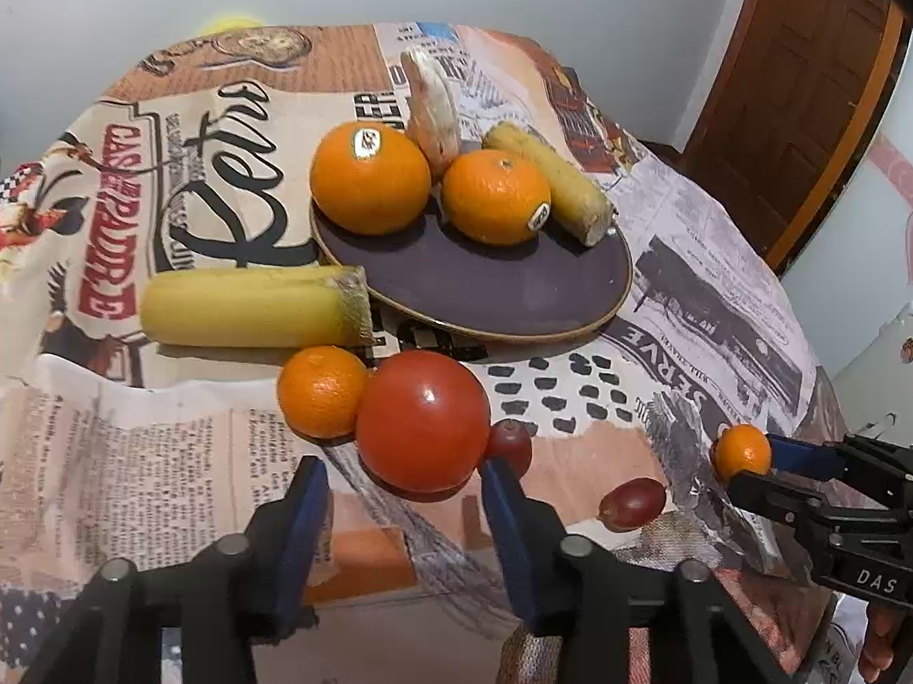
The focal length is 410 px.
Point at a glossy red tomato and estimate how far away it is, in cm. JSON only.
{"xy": [423, 417], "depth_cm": 13.0}
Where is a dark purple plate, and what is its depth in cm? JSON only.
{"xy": [549, 287], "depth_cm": 21.9}
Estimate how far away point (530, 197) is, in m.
0.202
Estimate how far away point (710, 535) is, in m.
0.144
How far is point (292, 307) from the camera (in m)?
0.153
